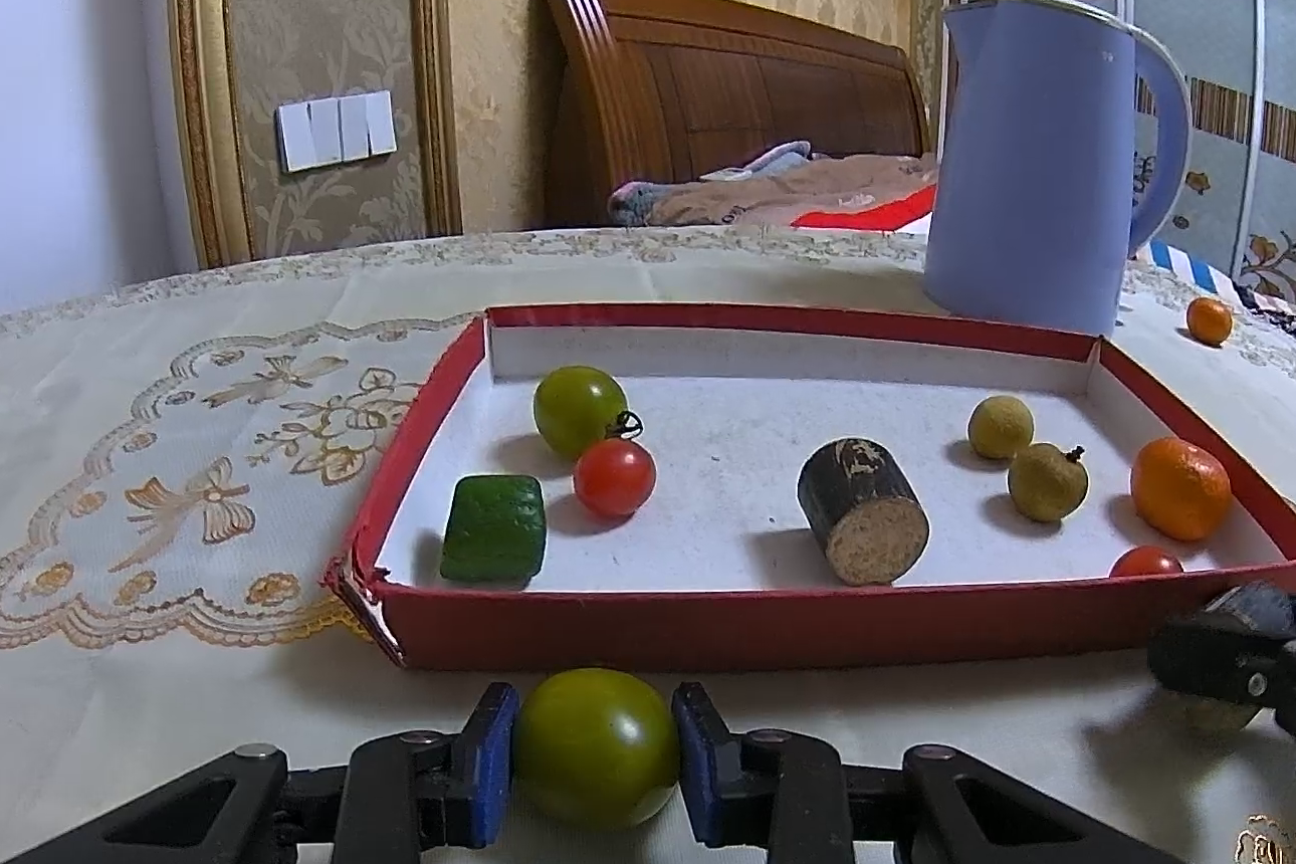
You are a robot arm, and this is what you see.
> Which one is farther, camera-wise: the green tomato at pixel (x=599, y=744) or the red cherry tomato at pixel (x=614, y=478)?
red cherry tomato
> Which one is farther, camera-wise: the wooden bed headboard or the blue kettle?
wooden bed headboard
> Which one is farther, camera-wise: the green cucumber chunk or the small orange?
small orange
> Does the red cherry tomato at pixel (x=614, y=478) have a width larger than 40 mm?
No.
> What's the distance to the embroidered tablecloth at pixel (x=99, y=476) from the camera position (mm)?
287
